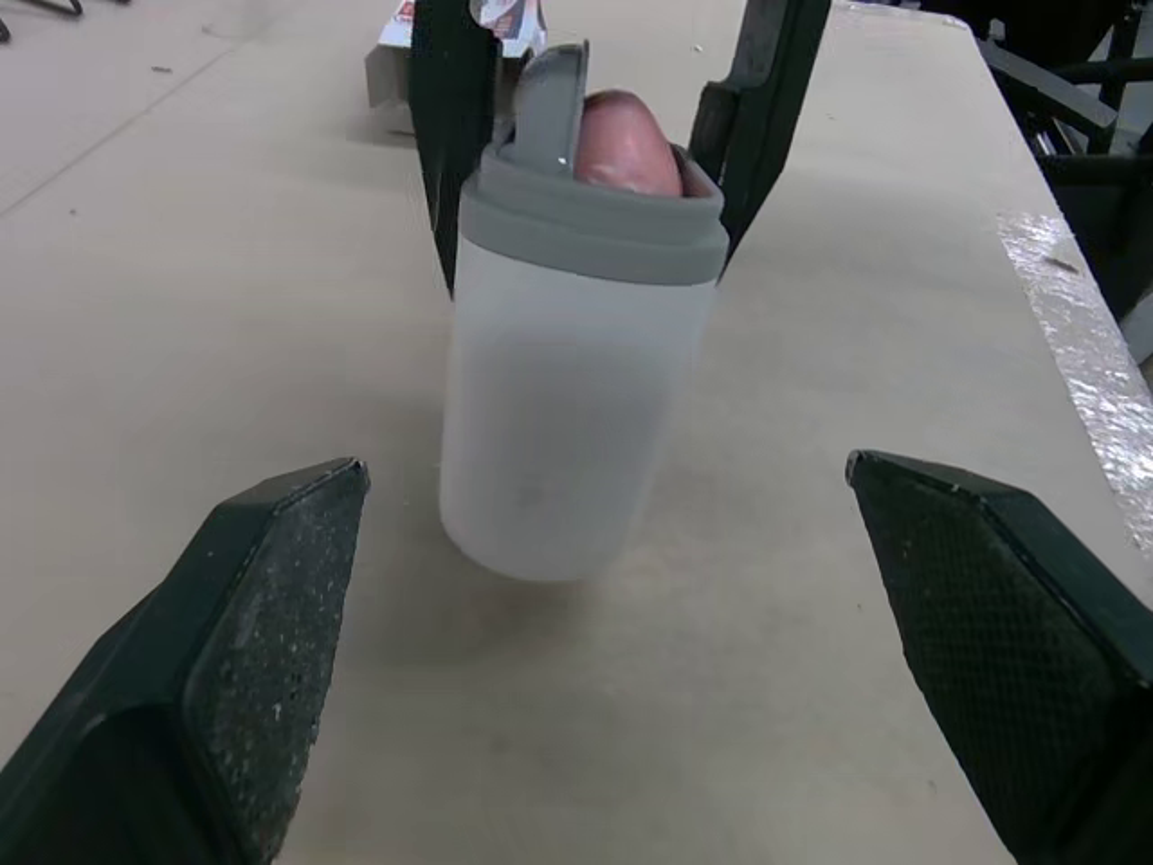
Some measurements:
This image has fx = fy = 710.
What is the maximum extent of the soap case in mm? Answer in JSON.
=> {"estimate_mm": 93}
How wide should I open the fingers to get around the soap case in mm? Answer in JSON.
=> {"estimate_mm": 44}
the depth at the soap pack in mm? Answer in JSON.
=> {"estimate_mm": 281}
